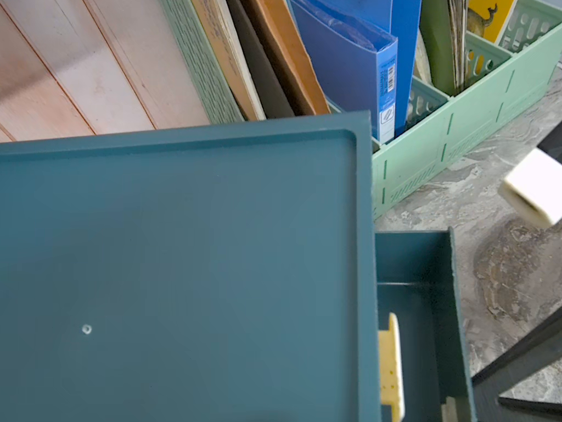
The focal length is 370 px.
### What's the straight distance from the spot at pixel 61,21 over to the spot at pixel 11,56?
A) 0.057 meters
B) 0.103 meters
C) 0.032 meters
D) 0.018 meters
A

### Please verify whether the lens is less than 0.2 meters from the spot at pixel 441,215.
A) No
B) Yes
A

### Between the spot at pixel 112,87 and the spot at pixel 11,56, which is nearer the lens?
A) the spot at pixel 112,87
B) the spot at pixel 11,56
B

### If I'm looking through this camera, how far away is the spot at pixel 443,111?
A) 0.747 meters
B) 1.640 meters
C) 0.340 meters
C

### Am I right that the spot at pixel 488,382 is closer to the camera than the spot at pixel 61,21, or not?
A) No
B) Yes
B

